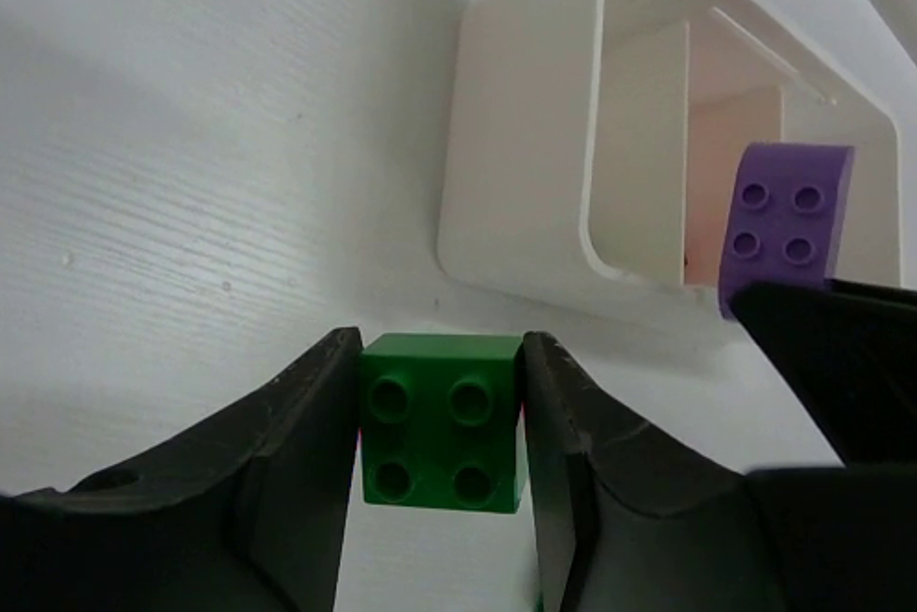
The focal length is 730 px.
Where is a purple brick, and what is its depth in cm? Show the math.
Pixel: (782, 233)
Opposite edges: (729, 222), (838, 240)
Span in the image = √((838 - 729)² + (240 - 222)²) = 110 px
Actual span ≈ 3.2 cm
Depth = focal length × actual span / span in the image = 730 × 3.2 / 110 = 21.2 cm
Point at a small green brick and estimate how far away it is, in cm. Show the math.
Pixel: (442, 396)
Opposite edges: (442, 335), (442, 507)
Span in the image = 507 - 335 = 172 px
Actual span ≈ 3.4 cm
Depth = focal length × actual span / span in the image = 730 × 3.4 / 172 = 14.4 cm
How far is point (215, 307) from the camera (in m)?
0.240
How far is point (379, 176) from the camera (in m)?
0.288
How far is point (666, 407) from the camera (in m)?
0.398
